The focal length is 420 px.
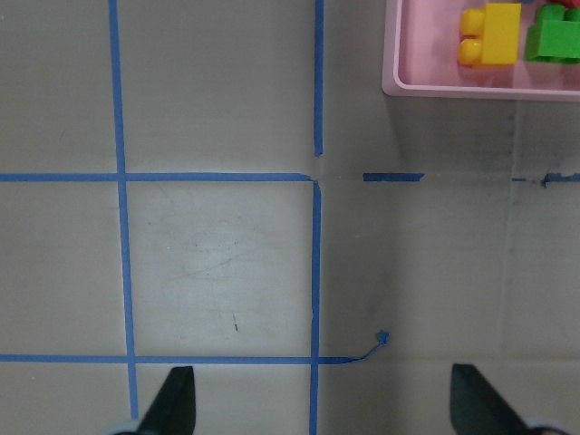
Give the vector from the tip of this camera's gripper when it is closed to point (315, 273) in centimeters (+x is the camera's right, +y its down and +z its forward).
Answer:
(1.7, 1.1, 37.4)

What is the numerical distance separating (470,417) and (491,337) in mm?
473

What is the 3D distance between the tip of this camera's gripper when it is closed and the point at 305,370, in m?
0.418

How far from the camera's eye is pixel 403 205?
520 millimetres

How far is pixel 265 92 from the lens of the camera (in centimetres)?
50.2

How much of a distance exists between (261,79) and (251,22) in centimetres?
6.5

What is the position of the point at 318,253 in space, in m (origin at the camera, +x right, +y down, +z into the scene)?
(0.033, 0.043, 0.530)

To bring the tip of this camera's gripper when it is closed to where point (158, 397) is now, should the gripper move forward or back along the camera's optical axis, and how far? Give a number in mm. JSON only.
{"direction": "back", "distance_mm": 38}

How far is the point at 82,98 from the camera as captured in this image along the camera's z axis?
19.84 inches

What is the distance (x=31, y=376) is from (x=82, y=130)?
33.4 cm

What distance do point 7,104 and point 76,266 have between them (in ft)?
0.698

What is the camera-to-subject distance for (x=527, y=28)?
0.483m

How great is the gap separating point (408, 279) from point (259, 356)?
21.7 cm

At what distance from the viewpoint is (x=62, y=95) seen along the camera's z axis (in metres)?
0.503

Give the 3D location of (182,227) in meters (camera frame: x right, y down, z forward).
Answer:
(-0.137, 0.010, 0.526)

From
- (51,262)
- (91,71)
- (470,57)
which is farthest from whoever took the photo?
(51,262)

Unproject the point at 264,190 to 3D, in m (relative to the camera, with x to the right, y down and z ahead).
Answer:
(-0.035, -0.035, 0.519)

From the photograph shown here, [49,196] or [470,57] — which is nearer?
[470,57]

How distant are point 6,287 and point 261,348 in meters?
0.336

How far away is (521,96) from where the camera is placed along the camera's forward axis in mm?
451

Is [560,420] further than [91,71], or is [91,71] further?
[560,420]

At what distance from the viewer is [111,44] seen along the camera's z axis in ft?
1.622

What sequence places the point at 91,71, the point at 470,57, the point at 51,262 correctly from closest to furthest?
1. the point at 470,57
2. the point at 91,71
3. the point at 51,262

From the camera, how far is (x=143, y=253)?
0.531 m

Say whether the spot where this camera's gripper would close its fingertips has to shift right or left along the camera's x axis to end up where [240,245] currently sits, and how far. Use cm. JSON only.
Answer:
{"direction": "left", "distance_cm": 7.8}

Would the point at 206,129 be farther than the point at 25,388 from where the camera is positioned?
No

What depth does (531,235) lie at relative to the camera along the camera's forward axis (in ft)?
1.722
